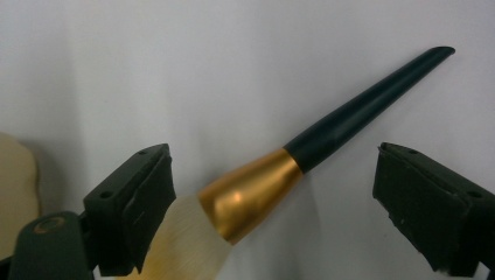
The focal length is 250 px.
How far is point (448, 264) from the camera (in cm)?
6.4
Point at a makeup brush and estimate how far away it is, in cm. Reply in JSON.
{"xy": [211, 217], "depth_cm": 11.0}
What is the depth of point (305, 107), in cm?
13.5
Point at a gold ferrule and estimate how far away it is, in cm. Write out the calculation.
Location: (239, 198)
Opposite edges: (212, 221), (294, 162)
Size in the image = sqrt((294 - 212)^2 + (221 - 162)^2) = 101 px
True size ≈ 4.5 cm
Distance from the camera = focal length * true size / size in the image = 250 * 4.5 / 101 = 11.1 cm
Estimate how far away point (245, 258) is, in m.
0.131
